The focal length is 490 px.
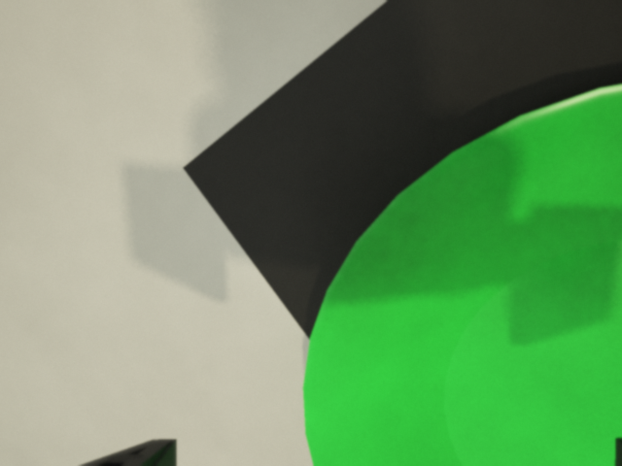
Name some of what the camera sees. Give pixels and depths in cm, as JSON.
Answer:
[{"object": "plate", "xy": [556, 291], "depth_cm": 14.4}]

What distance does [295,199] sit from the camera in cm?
16.4

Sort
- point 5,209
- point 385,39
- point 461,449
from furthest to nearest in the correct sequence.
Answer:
point 5,209
point 461,449
point 385,39

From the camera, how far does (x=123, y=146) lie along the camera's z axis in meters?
0.178

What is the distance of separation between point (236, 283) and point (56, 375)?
102 millimetres

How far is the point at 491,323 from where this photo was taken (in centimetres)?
15.3

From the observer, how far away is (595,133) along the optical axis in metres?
0.115

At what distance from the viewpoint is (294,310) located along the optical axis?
17.7 cm

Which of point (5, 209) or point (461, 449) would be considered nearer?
point (461, 449)

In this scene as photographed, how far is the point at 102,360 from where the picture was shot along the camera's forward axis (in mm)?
212

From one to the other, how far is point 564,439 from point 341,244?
0.098 metres

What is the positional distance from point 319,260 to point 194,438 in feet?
0.332

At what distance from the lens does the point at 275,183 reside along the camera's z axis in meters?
0.165

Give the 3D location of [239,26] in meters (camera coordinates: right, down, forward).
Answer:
(-0.022, -0.063, 0.153)

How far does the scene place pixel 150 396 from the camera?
0.690ft

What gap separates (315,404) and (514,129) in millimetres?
103

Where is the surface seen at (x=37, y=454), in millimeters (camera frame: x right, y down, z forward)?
(-129, 105, 242)

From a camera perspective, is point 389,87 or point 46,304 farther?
point 46,304
